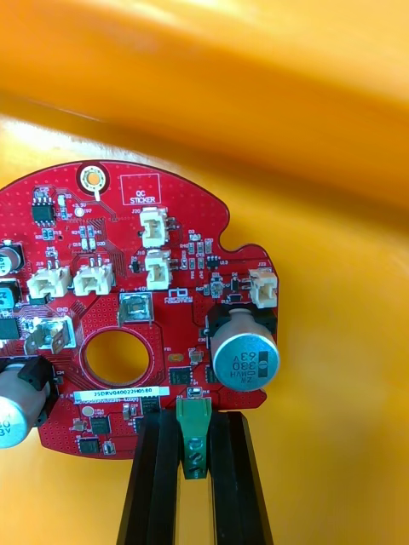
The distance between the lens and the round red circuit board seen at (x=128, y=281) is 0.101 m.
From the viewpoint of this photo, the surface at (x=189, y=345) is 0.107 m away.
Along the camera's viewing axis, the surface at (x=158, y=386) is 0.110 m out.
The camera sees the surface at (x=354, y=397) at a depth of 0.126 m.
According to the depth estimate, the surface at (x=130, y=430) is 0.115 m from the camera.
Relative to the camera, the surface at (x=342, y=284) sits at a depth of 0.116 m.
